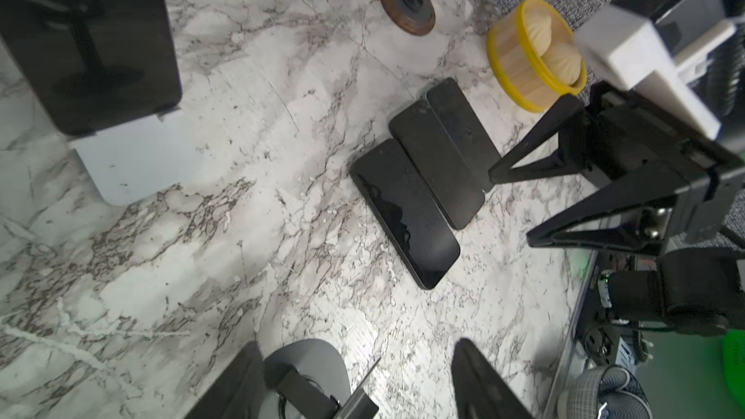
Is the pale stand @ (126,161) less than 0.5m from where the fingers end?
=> Yes
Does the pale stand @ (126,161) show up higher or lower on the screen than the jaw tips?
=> Higher
